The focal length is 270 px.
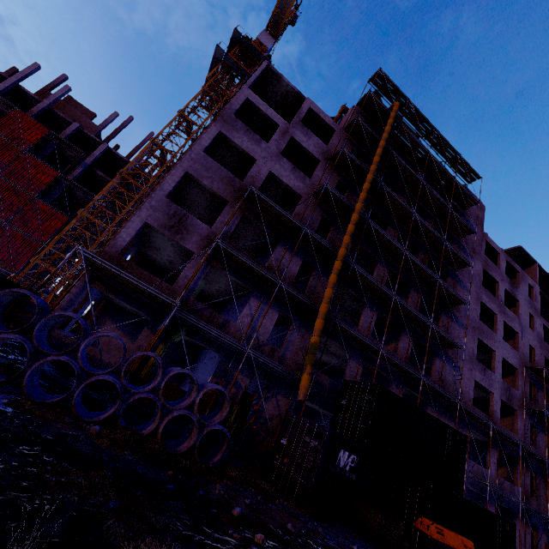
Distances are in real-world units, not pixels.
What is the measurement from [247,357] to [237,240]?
31.6 ft

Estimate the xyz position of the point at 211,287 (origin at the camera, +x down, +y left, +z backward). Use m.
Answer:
(0.99, 4.68, -20.39)

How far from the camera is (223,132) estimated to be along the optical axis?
17.7 metres

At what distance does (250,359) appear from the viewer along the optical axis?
14695 mm

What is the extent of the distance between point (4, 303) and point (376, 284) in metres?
18.3

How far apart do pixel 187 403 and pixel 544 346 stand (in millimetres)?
40203

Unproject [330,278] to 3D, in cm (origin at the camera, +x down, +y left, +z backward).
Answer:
(22, -324, -1581)

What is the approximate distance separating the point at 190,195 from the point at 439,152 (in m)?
26.9

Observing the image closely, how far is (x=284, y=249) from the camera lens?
1770 cm

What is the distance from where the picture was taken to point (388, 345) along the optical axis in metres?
22.1

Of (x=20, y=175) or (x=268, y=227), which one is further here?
(x=20, y=175)

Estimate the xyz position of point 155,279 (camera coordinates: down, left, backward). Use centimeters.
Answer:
(24, 592, -1368)

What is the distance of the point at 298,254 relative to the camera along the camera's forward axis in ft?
59.5

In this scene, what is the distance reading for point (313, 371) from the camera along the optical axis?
1656 cm

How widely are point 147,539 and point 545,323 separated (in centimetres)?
4458

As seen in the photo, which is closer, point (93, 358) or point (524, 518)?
point (93, 358)

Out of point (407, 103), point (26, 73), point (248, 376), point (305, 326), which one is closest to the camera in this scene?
point (248, 376)

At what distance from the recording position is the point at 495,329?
2734 cm

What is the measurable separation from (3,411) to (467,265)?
3033 cm

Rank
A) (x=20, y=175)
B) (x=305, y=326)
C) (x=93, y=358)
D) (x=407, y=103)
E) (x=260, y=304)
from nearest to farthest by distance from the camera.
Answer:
(x=93, y=358) → (x=260, y=304) → (x=305, y=326) → (x=407, y=103) → (x=20, y=175)

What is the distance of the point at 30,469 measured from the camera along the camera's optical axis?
14.3 feet

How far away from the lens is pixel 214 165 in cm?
1677

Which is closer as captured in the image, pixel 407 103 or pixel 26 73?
pixel 407 103
